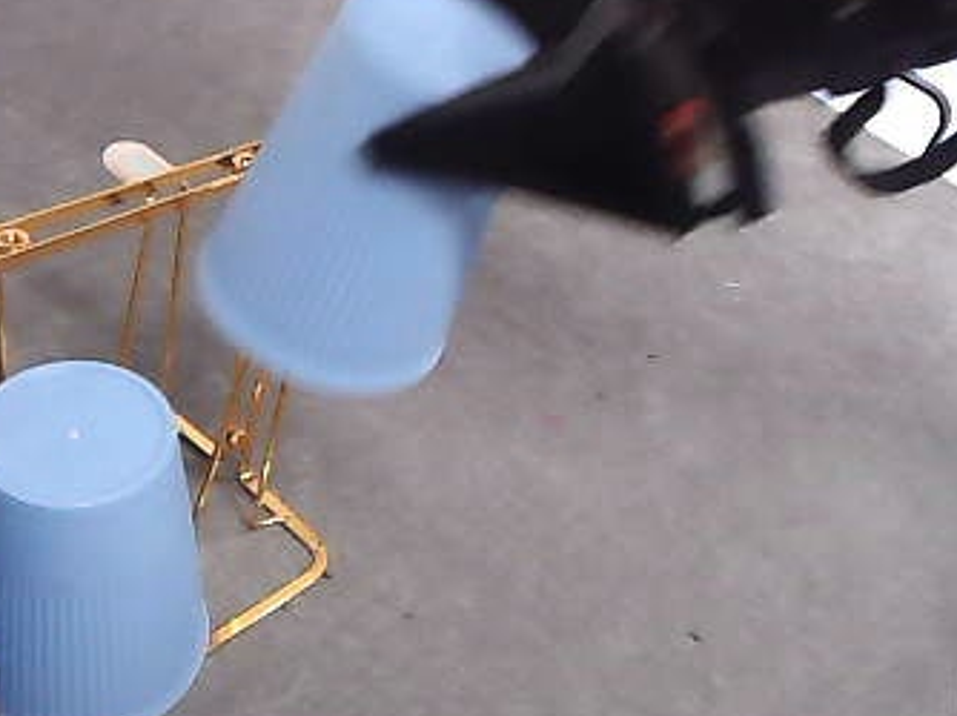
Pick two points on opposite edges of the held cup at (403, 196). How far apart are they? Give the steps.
Physical size ≈ 6.5 cm
Edge pixels: (271, 131), (484, 237)
Apparent size = √((484 − 271)² + (237 − 131)²) = 238 px
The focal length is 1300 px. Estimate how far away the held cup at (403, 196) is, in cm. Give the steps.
Distance = focal length × physical size ÷ apparent size = 1300 × 6.5 ÷ 238 = 35.5 cm
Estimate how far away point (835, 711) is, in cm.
57.2
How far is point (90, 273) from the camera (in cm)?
65.0
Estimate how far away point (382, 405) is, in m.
0.638
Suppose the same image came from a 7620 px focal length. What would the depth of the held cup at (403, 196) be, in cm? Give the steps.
Distance = focal length × physical size ÷ apparent size = 7620 × 6.5 ÷ 238 = 208.1 cm
